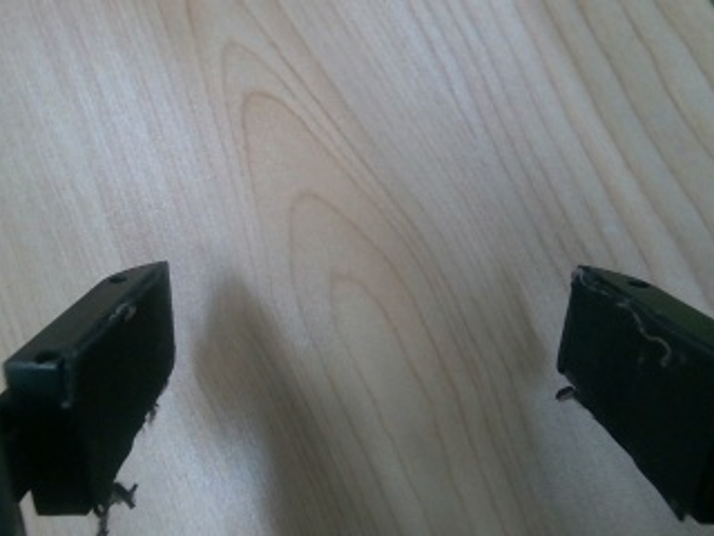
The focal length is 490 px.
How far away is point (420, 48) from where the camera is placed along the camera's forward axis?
0.123 m

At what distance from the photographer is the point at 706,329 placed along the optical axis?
7.0cm

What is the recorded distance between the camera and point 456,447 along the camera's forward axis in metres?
0.111

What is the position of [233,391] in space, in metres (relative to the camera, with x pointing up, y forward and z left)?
(-0.029, 0.111, 0.029)

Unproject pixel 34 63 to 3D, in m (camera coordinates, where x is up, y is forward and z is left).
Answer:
(0.054, 0.121, 0.085)

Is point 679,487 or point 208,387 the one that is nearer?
point 679,487

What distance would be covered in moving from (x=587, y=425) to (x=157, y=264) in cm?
9.9

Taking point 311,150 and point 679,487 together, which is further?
point 311,150

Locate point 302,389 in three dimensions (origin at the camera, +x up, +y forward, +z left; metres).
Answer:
(-0.028, 0.111, 0.013)

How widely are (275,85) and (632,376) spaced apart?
99 millimetres

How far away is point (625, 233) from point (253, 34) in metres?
0.103

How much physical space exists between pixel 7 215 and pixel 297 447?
9.3 cm

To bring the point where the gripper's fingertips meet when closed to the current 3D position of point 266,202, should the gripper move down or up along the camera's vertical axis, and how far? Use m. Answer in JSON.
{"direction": "up", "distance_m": 0.022}

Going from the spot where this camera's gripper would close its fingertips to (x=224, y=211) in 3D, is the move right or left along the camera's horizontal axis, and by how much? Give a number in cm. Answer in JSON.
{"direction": "left", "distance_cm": 3.2}

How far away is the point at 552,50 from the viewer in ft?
0.404

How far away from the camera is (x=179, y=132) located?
0.119 metres

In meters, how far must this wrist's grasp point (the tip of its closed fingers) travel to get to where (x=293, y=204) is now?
0.027

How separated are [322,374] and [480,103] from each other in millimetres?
76

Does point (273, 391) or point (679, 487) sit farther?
point (273, 391)

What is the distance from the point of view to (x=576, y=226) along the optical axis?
11.8 centimetres

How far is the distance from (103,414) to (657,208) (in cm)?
12.3

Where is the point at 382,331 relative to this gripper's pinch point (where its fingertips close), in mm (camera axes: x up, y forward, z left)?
(-8, 1, -6)

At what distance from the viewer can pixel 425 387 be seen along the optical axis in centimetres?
11.2

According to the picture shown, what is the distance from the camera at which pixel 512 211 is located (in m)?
0.118

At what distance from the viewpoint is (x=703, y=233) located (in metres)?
0.118
